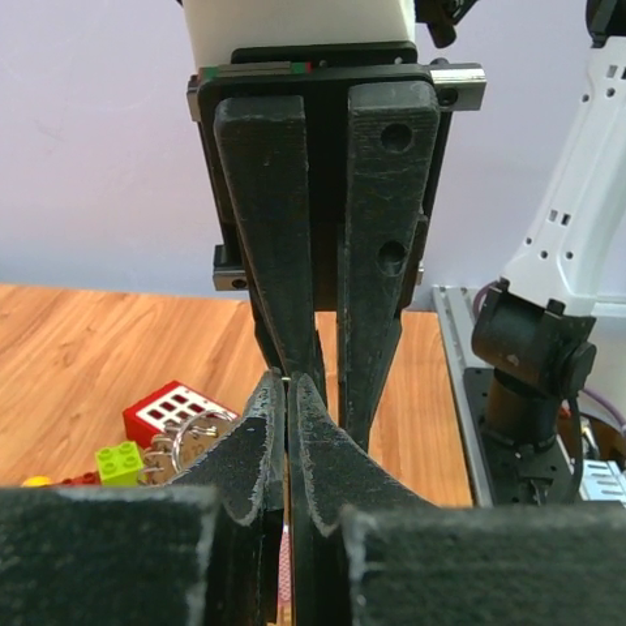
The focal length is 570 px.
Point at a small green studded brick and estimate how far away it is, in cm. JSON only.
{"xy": [116, 459], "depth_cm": 43.4}
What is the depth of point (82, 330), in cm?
69.0
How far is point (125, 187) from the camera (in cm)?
78.1
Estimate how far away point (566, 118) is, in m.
0.680
